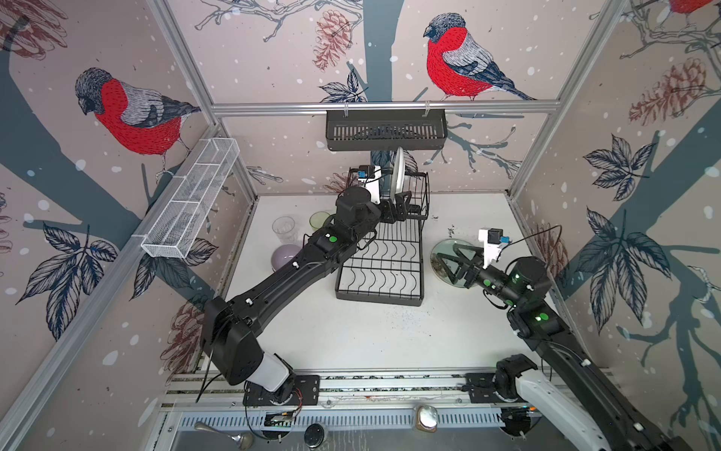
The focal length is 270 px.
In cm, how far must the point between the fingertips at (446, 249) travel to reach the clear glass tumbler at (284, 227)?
65.0
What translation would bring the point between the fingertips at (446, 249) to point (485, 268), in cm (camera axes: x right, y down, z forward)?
6.9, 3.5, -7.5
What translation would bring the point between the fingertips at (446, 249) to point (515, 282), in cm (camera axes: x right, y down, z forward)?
9.9, 5.0, -15.0
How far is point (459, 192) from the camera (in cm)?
127.7
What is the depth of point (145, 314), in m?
0.689
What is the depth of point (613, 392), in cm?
44.9
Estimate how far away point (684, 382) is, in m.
0.587
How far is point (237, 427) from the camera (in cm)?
70.3
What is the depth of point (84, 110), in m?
0.555
